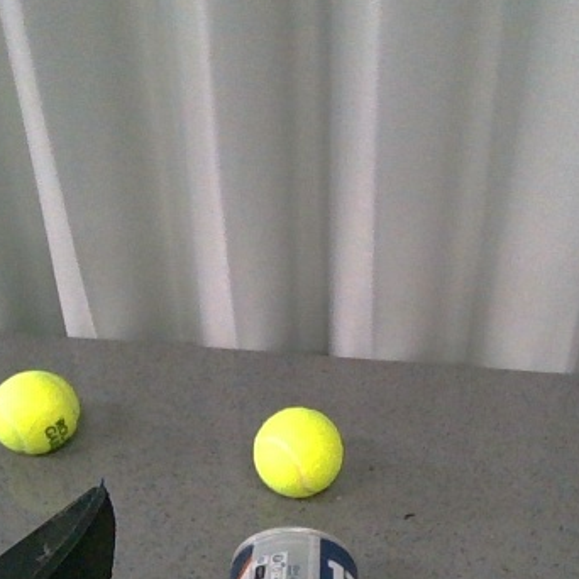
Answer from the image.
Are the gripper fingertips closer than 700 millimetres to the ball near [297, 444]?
yep

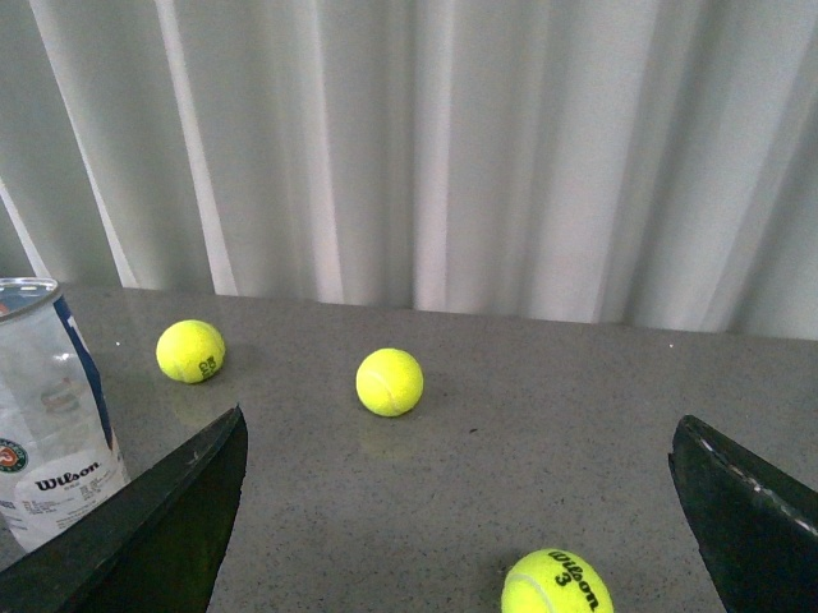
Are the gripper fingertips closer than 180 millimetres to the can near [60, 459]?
nope

